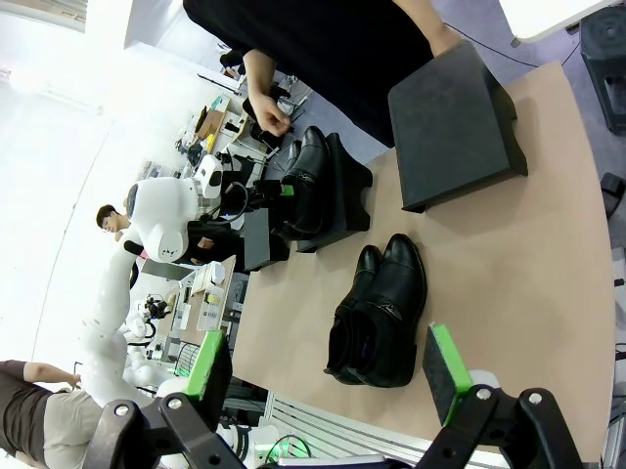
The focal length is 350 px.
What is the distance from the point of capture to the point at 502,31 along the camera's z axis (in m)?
1.552

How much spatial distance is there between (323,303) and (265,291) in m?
0.375

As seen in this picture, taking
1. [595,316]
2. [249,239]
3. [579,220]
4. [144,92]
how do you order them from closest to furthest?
[595,316] < [579,220] < [249,239] < [144,92]

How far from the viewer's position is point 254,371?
3.418ft

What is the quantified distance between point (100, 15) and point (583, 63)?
13.718 ft

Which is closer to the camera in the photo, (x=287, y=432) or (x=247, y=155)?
(x=287, y=432)

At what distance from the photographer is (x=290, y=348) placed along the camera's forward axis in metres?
0.909

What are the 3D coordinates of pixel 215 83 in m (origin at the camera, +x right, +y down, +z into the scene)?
(-1.253, -2.020, 4.114)

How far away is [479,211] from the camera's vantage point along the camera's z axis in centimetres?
52.5

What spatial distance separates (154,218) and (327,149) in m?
0.419

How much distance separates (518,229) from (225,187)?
53.6 centimetres

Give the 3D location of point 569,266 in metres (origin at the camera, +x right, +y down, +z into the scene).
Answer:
(0.322, 0.031, 0.366)

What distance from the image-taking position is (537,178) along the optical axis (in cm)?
44.2

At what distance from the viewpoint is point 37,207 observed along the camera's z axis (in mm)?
3620

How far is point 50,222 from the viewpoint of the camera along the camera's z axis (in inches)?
147.20

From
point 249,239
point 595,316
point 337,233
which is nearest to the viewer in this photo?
point 595,316

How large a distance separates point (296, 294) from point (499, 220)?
61.2 centimetres

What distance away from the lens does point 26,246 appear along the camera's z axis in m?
3.471

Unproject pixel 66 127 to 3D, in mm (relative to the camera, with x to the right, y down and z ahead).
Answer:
(-3447, -1589, 3915)

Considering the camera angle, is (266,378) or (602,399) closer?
(602,399)

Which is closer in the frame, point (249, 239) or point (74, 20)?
point (249, 239)

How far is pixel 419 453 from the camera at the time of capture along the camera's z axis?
0.601 metres

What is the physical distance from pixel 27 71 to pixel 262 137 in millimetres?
3458
